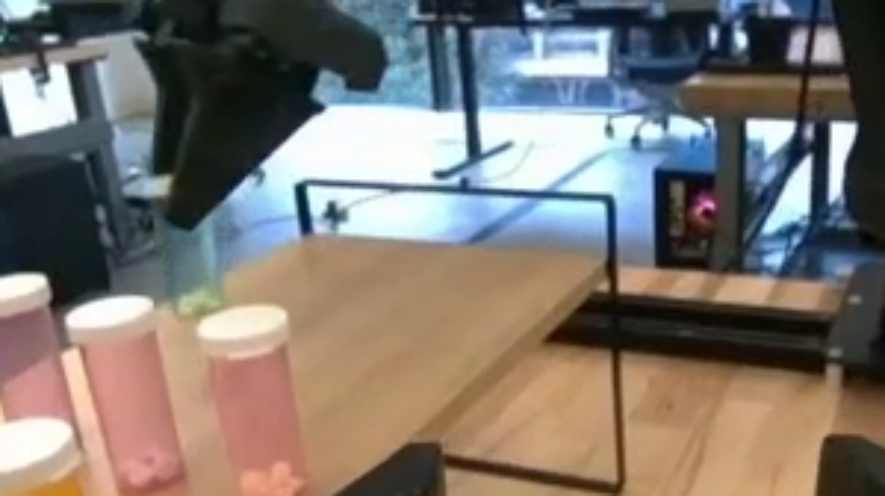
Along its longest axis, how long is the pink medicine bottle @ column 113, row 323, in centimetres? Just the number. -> 6.6
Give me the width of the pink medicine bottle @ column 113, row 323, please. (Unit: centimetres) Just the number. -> 2.4
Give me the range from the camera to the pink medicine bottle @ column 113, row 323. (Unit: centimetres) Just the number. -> 30.1
